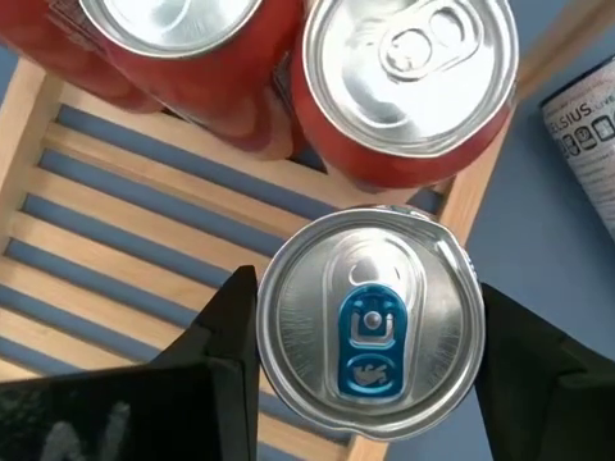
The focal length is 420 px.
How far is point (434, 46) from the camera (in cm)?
10.4
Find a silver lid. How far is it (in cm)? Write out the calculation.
Location: (370, 314)
Edge pixels: (370, 208), (370, 436)
Span in pixels = 436 - 208 = 228 px
Physical span ≈ 4.8 cm
Depth = focal length · physical span / span in pixels = 420 · 4.8 / 228 = 8.8 cm
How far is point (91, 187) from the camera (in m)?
0.23
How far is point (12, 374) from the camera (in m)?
0.23
